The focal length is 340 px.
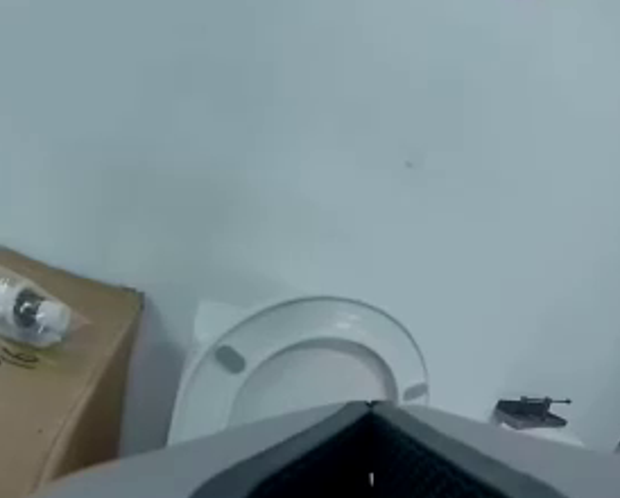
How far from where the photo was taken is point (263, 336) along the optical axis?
0.397 m

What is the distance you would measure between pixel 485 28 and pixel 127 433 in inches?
44.34

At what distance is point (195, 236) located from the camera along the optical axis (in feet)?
1.888

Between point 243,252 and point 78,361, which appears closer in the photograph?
point 78,361

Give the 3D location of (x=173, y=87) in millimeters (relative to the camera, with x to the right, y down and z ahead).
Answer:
(-227, -258, 513)

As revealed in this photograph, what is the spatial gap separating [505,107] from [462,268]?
375 millimetres

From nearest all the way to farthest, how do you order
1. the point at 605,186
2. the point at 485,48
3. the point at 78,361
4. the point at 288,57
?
the point at 78,361 → the point at 288,57 → the point at 485,48 → the point at 605,186

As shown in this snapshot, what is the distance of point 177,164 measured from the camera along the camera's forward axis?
54.3 centimetres

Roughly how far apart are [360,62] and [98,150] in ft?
1.545

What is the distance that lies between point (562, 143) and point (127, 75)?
946 mm

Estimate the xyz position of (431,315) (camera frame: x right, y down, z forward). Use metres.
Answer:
(0.266, 0.151, 0.718)

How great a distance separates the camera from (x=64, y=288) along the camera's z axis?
0.493 meters

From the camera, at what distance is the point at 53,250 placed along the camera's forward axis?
52.6 centimetres

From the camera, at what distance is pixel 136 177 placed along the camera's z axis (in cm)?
53.4

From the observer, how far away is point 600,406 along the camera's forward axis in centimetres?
103.1

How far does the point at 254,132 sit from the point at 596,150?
0.895m

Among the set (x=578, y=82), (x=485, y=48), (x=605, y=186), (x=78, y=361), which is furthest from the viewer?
(x=605, y=186)

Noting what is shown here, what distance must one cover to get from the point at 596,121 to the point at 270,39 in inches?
34.08

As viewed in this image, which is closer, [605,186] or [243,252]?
[243,252]

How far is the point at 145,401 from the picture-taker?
62.1 cm

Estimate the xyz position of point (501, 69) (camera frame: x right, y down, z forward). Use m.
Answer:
(0.407, -0.396, 0.616)

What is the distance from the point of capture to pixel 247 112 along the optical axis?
0.547m

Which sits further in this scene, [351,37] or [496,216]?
[496,216]
